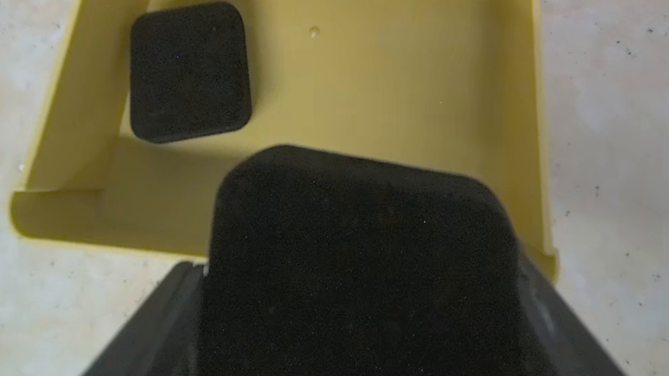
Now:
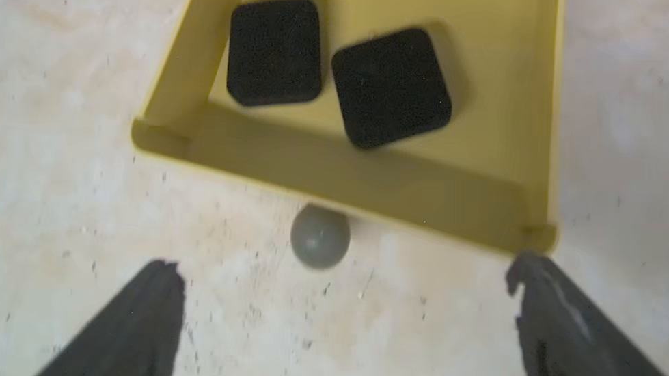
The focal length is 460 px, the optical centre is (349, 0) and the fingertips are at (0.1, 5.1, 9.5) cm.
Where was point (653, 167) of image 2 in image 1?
[628, 148]
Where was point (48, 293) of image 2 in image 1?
out of view
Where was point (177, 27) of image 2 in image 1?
[65, 48]
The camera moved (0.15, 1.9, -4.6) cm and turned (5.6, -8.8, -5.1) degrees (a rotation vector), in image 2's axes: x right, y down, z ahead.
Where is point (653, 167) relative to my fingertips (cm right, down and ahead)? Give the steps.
In image 1: (628, 148)
Lens distortion: small
Corrected for the turn = (628, 148) rotated by (-5.6, 8.8, 5.1) degrees = (731, 253)
Parallax in y = 253 - 167 = 86 px
Pixels from centre = 253 - 0 = 253 px
Depth = (focal length * move down - pixels from centre * move ahead) / parallax = (460 * 1.9 - 253 * (-4.6)) / 86 = (874 - (-1163.8)) / 86 = 2037.8 / 86 = 23.7 cm
Right of the camera ≈ 15.7 cm
Down from the camera ≈ 7.9 cm
From the fingertips = (right, down, depth) - fingertips = (15.7, 7.9, 23.7) - (0.1, 5.1, 9.5) = (15.6, 2.8, 14.2) cm
Between the fingers? no
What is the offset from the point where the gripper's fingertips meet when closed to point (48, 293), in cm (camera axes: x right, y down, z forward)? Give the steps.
In image 1: out of view, so can't triangulate
Depth ≈ 25.6 cm
Right of the camera ≈ -16.8 cm
Down from the camera ≈ 15.2 cm
From the fingertips = (right, down, depth) - fingertips = (-16.8, 15.2, 25.6) - (0.1, 5.1, 9.5) = (-16.9, 10.1, 16.1) cm
Between the fingers? no
